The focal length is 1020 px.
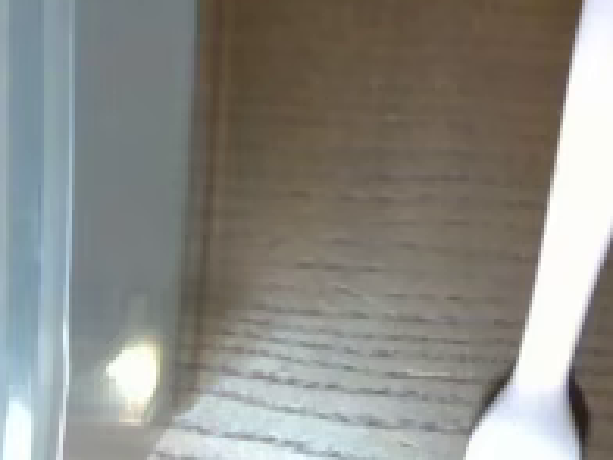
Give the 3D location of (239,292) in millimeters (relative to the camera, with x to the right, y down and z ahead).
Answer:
(-14, 14, 236)

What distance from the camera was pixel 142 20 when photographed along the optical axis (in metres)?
0.226

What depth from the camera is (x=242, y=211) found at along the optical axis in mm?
232

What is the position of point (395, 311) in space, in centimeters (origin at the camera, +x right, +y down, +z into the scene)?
(2.1, 1.8, 22.9)

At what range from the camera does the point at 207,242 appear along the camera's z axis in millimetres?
235

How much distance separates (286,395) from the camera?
9.42 inches

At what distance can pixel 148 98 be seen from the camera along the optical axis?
0.757 ft

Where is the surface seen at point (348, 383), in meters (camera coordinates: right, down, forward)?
(0.011, 0.035, 0.235)

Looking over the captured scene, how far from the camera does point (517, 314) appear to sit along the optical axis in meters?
0.223

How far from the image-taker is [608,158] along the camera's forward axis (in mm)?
207

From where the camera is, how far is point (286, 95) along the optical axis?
225 millimetres

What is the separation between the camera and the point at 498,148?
217mm
